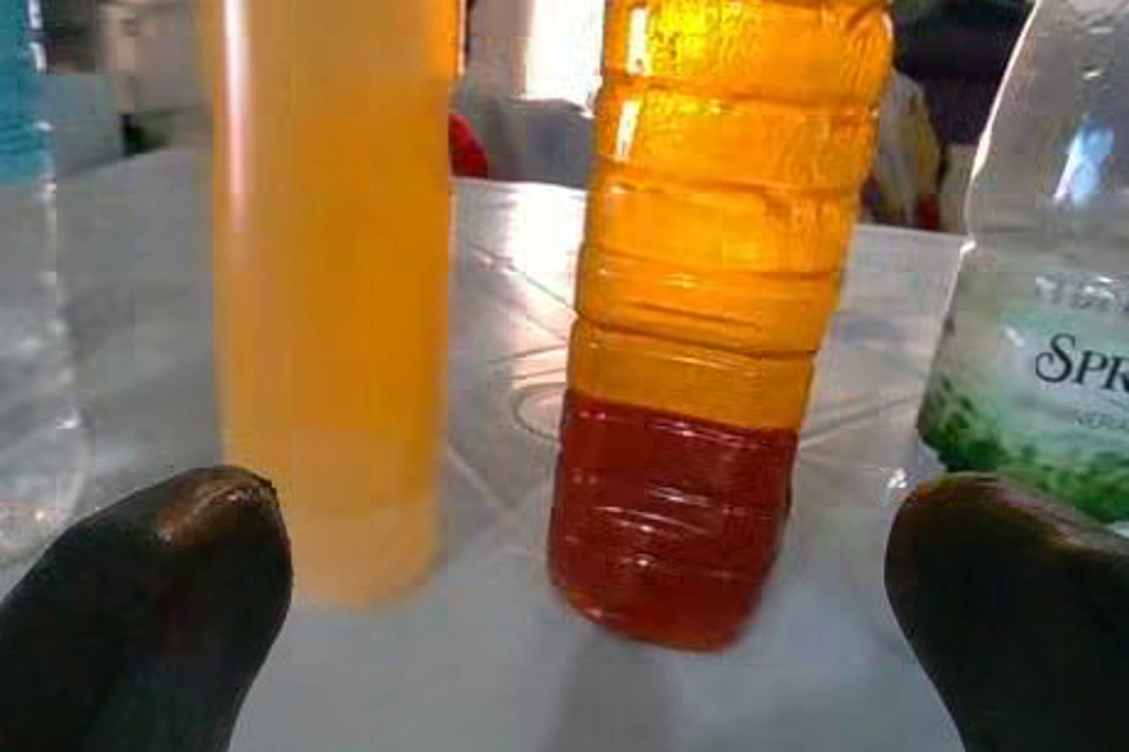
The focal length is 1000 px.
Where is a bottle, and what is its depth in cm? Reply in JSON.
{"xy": [748, 37], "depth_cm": 18.4}
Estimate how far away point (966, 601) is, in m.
0.089
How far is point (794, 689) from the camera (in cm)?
23.6
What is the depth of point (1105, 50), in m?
0.189
